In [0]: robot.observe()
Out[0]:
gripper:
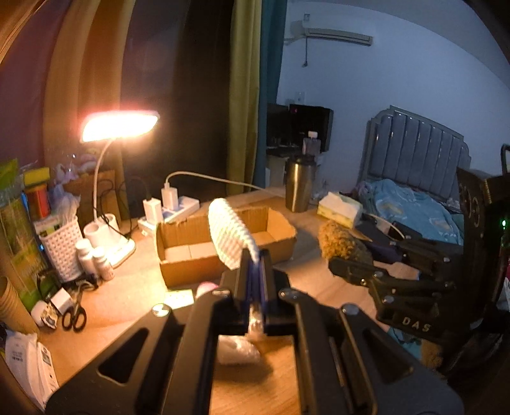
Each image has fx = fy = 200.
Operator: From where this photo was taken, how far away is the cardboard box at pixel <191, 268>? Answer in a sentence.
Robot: I'd estimate 11.7 inches.
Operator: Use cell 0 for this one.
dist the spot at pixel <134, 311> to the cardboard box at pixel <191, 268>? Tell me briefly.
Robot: Close to 5.0 inches.
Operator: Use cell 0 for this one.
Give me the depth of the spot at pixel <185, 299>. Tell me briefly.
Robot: Estimated at 10.2 inches.
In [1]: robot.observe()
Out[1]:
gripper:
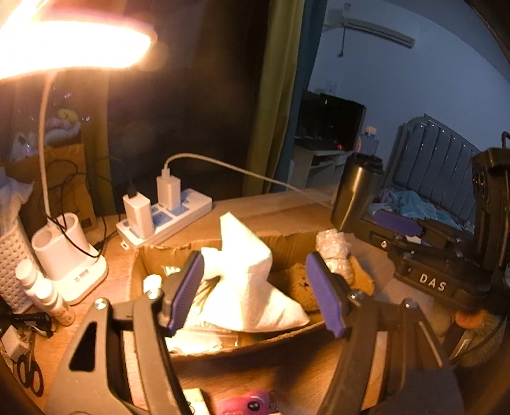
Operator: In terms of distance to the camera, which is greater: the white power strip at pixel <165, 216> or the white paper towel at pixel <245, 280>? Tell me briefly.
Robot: The white power strip.
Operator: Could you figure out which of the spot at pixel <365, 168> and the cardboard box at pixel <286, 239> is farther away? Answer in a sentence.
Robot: The spot at pixel <365, 168>, it's more distant.
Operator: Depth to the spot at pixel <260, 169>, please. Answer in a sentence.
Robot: That's 36.8 inches.
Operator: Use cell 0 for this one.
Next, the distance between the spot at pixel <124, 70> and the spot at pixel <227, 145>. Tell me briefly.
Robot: roughly 27.4 inches
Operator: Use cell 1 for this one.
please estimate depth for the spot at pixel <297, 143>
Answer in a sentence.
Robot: It's roughly 46.1 inches from the lens.
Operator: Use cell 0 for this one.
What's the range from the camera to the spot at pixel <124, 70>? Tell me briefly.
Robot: 20.8 inches, roughly.
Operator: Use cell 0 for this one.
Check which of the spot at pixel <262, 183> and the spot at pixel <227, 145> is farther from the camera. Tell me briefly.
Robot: Farther: the spot at pixel <262, 183>
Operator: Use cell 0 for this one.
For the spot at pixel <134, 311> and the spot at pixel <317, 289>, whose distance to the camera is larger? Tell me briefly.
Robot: Looks like the spot at pixel <317, 289>.
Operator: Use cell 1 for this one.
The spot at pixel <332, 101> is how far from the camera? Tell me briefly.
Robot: 58.2 inches, roughly.
